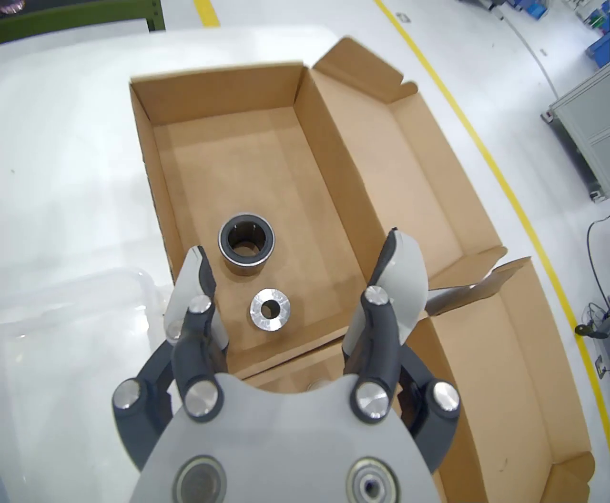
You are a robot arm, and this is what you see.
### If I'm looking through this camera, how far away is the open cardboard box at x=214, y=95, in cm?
Its depth is about 28.3 cm.

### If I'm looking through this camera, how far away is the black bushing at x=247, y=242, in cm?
Its depth is about 25.6 cm.

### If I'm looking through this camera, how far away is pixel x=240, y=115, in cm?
Its depth is about 32.1 cm.

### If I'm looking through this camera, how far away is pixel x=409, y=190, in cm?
Its depth is about 32.1 cm.

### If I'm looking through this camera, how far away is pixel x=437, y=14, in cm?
Its depth is about 185.6 cm.

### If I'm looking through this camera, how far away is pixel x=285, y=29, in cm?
Its depth is about 39.2 cm.

